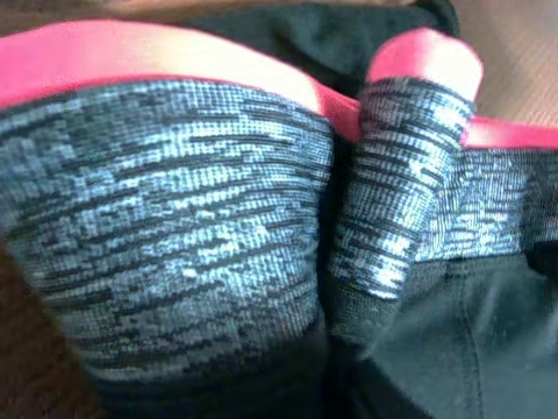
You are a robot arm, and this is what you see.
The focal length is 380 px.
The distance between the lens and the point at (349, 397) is 64 mm.
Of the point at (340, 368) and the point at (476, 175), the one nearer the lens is the point at (340, 368).
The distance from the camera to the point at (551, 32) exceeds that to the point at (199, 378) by 197 mm.
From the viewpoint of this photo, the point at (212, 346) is 65 mm away.
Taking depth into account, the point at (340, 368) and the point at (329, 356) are 4 mm apart.
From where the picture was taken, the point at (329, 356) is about 75 mm away.
